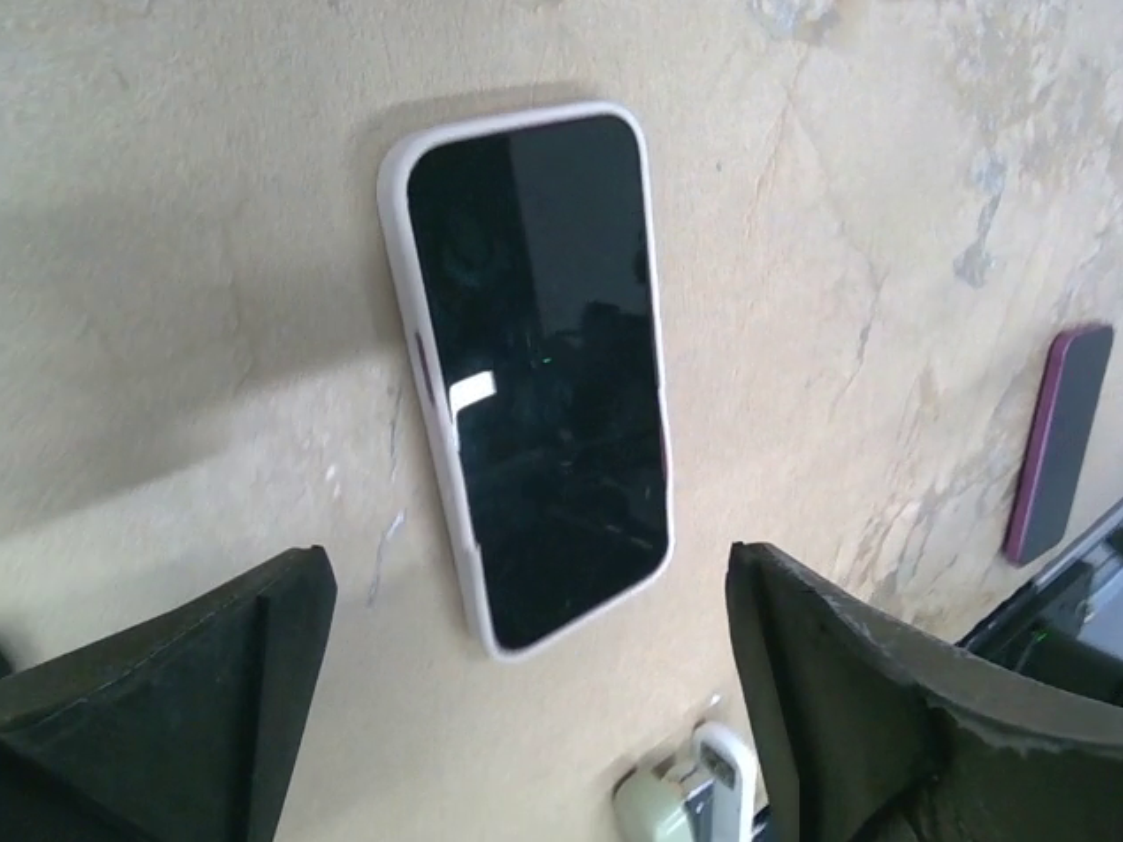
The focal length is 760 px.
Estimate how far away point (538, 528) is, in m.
0.22
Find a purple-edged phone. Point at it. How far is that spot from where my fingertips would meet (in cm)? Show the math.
Where the fingertips would meet: pixel (532, 560), depth: about 14.8 cm
Purple-edged phone: pixel (1083, 345), depth: about 43.0 cm
Forward = object depth - fingertip depth = 43.0 - 14.8 = 28.2 cm
Right of the fingertips: about 30.0 cm
Down from the fingertips: about -7.4 cm
Total distance = sqrt(forward^2 + right^2 + down^2) = sqrt(28.2^2 + 30.0^2 + (-7.4)^2) = 41.8 cm
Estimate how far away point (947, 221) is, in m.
0.32
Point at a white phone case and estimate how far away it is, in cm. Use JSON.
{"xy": [474, 128], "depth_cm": 17.2}
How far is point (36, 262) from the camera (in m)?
0.14
